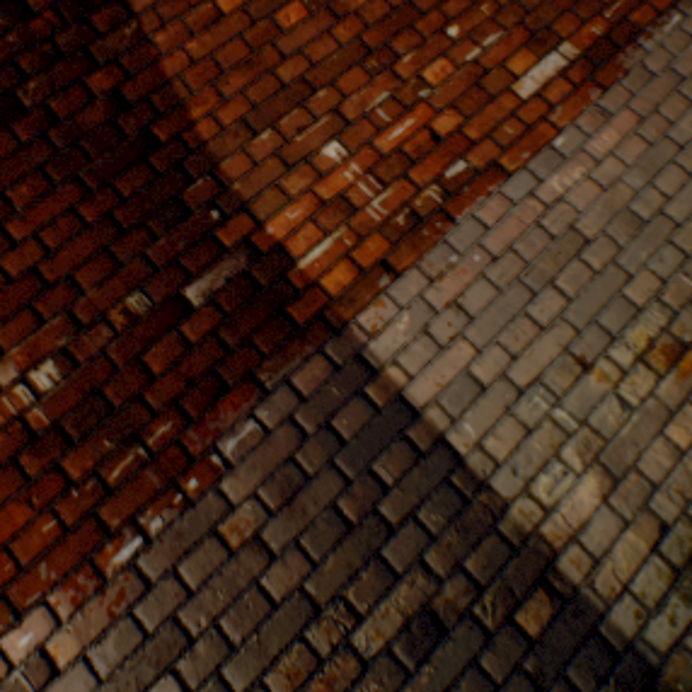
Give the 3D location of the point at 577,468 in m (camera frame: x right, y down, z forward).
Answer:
(0.70, 0.35, 2.62)

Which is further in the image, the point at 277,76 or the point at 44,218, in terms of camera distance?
the point at 277,76

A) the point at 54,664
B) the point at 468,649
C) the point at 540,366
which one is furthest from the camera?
the point at 540,366

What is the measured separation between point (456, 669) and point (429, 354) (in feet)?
2.95

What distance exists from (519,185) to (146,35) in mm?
1518

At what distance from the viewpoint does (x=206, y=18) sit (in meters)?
2.80

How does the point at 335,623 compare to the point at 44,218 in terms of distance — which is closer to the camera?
the point at 335,623

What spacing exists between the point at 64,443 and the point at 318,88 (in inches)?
62.8

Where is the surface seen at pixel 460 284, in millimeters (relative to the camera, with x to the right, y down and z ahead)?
(389, -233, 2769)

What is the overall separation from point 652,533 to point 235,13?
2.29 metres

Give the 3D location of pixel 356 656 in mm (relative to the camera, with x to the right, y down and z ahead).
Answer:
(12, 831, 2342)

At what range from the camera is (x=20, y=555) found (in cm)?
227

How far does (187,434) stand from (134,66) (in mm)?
1349

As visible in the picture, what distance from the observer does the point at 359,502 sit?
8.13ft

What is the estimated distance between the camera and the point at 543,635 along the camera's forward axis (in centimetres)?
244

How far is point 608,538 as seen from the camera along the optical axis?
2559 mm

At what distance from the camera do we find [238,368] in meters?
2.54

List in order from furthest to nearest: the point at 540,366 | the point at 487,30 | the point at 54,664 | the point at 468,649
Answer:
the point at 487,30, the point at 540,366, the point at 468,649, the point at 54,664

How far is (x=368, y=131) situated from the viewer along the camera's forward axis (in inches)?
114

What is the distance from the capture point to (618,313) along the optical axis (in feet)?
9.27

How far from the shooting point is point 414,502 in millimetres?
2506

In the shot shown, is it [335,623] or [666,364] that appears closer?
[335,623]

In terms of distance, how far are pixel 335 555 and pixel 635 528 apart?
3.01 ft
